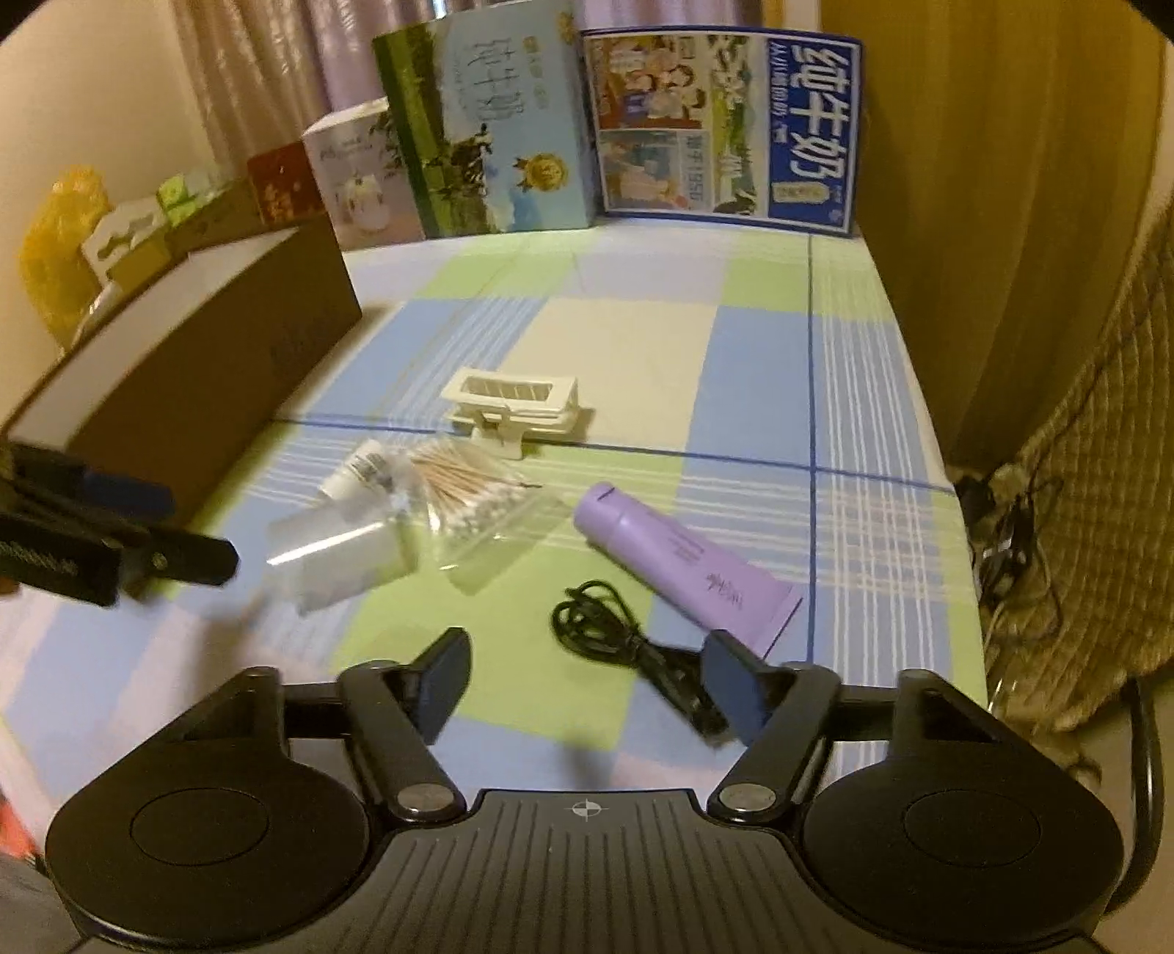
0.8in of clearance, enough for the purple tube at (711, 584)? no
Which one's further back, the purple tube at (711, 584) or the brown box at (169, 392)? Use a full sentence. Depth comparison of the purple tube at (711, 584) and the brown box at (169, 392): the farther is the brown box.
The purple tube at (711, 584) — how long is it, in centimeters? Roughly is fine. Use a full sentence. Measured end to end, the purple tube at (711, 584) is approximately 11cm.
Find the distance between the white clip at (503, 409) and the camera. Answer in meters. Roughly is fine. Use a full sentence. The white clip at (503, 409) sits 0.32m from the camera.
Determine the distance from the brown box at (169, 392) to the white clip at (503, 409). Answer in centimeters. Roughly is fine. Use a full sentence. distance from the brown box at (169, 392) to the white clip at (503, 409) is roughly 24cm
